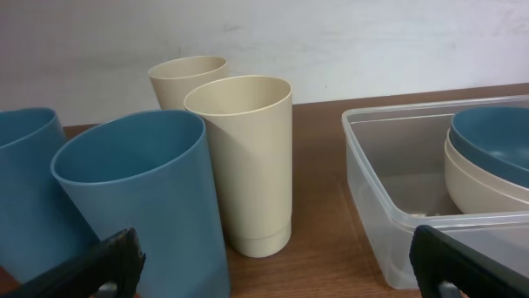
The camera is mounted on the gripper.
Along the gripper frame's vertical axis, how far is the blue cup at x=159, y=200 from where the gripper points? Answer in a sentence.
Move 0.025 m down.
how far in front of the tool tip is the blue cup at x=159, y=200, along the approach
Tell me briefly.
About 0.054 m, forward only.
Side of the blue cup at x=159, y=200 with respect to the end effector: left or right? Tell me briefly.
Left, no doubt.
